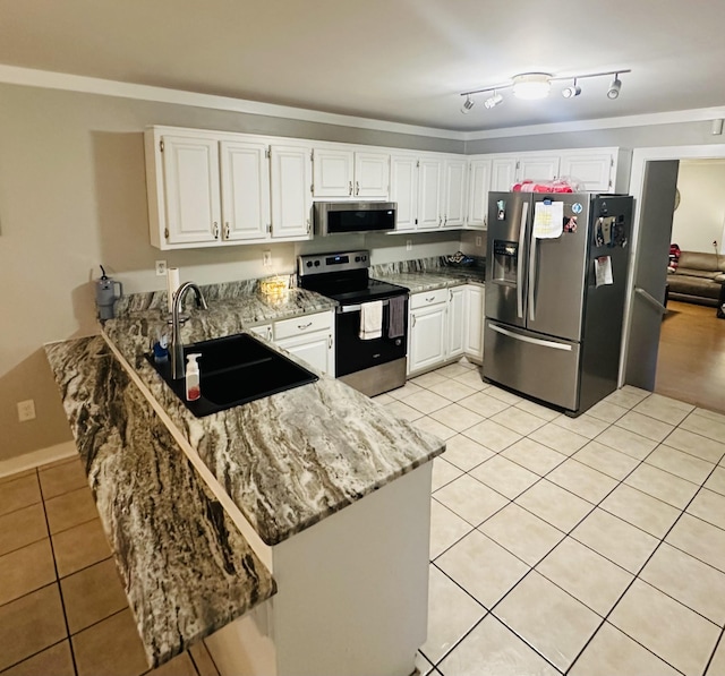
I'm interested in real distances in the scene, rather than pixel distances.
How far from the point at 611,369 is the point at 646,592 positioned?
2424mm

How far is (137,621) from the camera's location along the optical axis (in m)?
1.09

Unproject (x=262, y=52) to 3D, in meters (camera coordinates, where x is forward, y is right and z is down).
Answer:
(2.33, -0.48, -1.36)

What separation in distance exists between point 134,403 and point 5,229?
1533mm

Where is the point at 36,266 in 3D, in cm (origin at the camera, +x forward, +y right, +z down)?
(296, -198, -43)

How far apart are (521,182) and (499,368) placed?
5.48 ft

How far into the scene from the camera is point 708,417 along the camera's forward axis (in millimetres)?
3977

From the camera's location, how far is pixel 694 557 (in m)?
2.45

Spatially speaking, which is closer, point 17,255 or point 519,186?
point 17,255

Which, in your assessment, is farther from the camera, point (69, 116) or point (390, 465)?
point (69, 116)

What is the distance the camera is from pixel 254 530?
129 centimetres

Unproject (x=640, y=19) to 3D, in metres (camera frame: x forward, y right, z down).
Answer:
(1.84, 1.05, -1.20)

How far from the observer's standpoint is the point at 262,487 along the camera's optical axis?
55.0 inches

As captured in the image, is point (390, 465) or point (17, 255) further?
point (17, 255)

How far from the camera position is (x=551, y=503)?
286 cm

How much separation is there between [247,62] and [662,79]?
7.50ft

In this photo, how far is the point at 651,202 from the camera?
416 centimetres

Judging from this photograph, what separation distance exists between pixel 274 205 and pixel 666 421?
3485 millimetres

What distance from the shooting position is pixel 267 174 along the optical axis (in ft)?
11.5

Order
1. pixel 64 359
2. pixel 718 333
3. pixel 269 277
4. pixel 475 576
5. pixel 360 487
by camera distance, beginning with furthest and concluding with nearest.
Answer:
pixel 718 333
pixel 269 277
pixel 64 359
pixel 475 576
pixel 360 487

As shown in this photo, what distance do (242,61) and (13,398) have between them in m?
2.46

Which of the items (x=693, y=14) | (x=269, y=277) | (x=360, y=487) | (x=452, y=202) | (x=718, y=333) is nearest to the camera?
(x=360, y=487)

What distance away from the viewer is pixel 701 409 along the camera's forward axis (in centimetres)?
412
